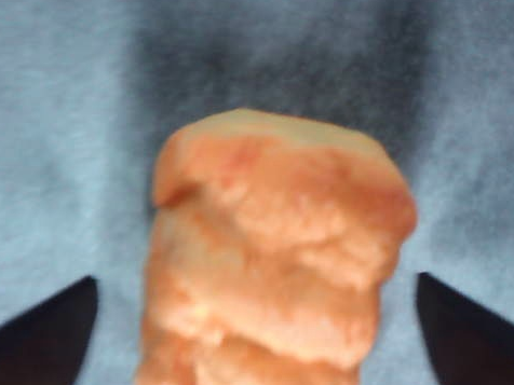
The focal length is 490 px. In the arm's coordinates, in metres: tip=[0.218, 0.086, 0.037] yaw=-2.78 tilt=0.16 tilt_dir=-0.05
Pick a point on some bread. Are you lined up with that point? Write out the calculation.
Bread: at (274, 283)
Going straight down, the gripper lands at: (259, 290)
Error right in the image ≈ 0.006 m
Error up in the image ≈ 0.019 m
Image right, in the arm's axes = (cos(yaw), sin(yaw)) = (cos(-2.78), sin(-2.78)) = (-0.935, -0.354)
Image up, in the arm's axes = (-sin(yaw), cos(yaw)) = (0.354, -0.935)
Move = error right · image right + error up · image up = 0.006 · (-0.935, -0.354) + 0.019 · (0.354, -0.935) = (0.001, -0.020) m
New position = tip + move = (0.218, 0.086) + (0.001, -0.020) = (0.219, 0.066) m
Distance to move = √(0.001² + (-0.020)²) = 0.02002 m
Lined up (within 0.02 m)? 0.02002 ≥ 0.02, so no
